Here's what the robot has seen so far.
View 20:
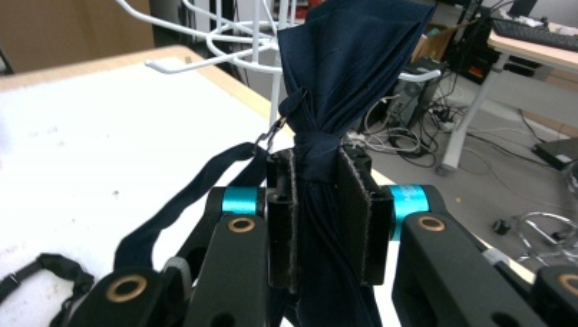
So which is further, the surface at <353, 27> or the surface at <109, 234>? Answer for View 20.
The surface at <109, 234>.
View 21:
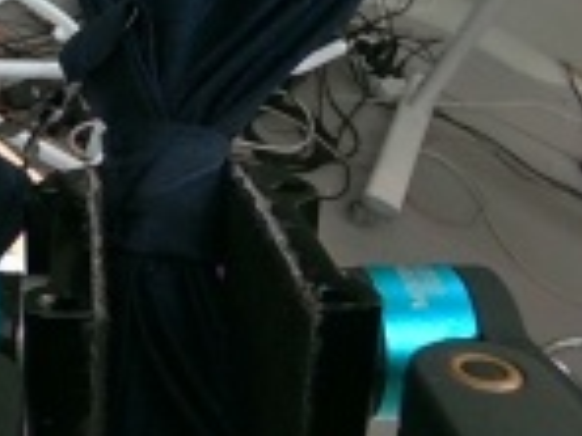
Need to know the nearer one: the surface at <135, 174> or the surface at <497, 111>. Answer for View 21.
The surface at <135, 174>.
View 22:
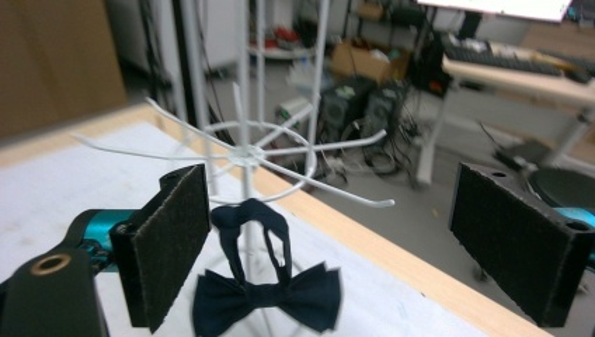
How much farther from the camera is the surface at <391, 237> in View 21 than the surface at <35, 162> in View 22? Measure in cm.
120.0 centimetres.
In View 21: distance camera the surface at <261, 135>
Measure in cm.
172.8 centimetres.
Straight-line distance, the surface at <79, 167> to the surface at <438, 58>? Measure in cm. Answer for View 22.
260.5 centimetres.
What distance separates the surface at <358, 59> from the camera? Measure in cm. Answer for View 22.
245.9 centimetres.
